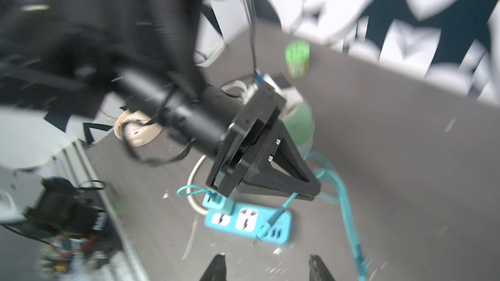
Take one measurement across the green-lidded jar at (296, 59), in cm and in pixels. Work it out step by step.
Real size: about 6.4 cm
Edges: (285, 59), (309, 59)
Size in the image = 309 - 285 = 24 px
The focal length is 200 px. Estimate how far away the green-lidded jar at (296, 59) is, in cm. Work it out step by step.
Depth = focal length * real size / size in the image = 200 * 6.4 / 24 = 53.3 cm
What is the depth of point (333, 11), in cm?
60.0
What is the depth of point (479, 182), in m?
0.364
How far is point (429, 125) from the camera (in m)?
0.443
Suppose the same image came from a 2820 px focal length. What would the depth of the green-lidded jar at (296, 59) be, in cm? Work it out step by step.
Depth = focal length * real size / size in the image = 2820 * 6.4 / 24 = 752.0 cm
